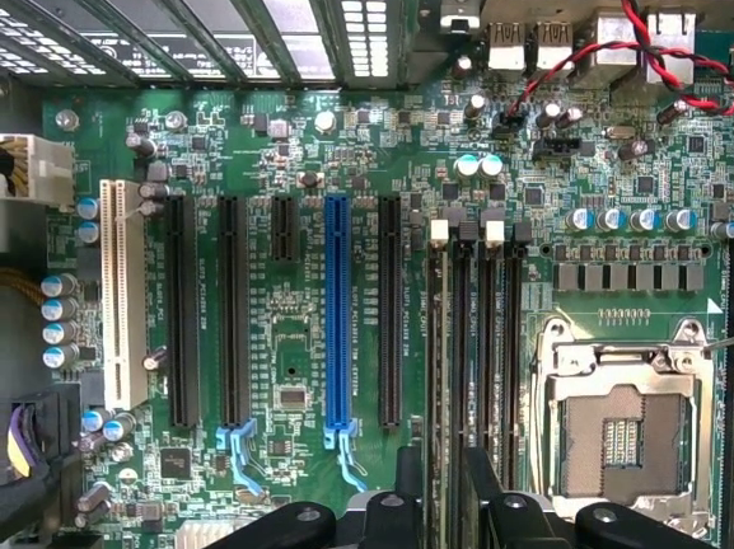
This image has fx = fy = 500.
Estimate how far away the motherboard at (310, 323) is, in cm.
20.0
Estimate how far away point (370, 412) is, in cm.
20.4
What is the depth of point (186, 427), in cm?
20.1
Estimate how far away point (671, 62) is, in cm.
17.2
